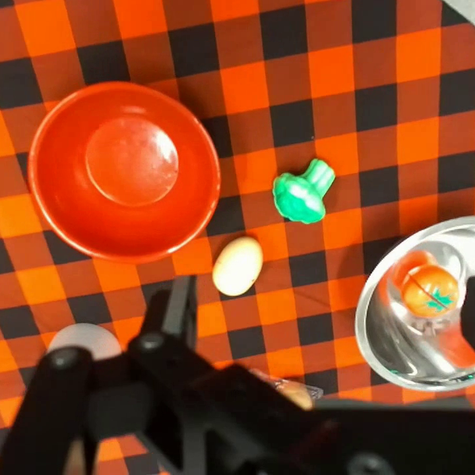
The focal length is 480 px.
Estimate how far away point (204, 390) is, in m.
0.092
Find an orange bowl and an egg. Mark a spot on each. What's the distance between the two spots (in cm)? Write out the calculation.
Orange bowl: pixel (123, 160), depth: about 46.4 cm
Egg: pixel (237, 266), depth: about 47.8 cm
Gap across the image: about 15.0 cm
Depth gap = 47.8 - 46.4 = 1.4 cm
Straight-line distance = sqrt(gap across the image^2 + depth gap^2) = sqrt(15.0^2 + 1.4^2) = 15.1 cm
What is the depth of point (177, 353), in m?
0.112
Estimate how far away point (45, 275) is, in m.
0.510
